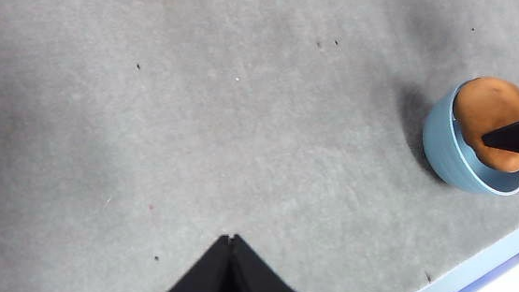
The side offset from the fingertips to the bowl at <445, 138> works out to 207 millimeters to the right.
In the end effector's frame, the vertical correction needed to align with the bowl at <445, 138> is 51 millimeters down.
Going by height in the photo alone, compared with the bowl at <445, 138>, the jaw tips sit lower.
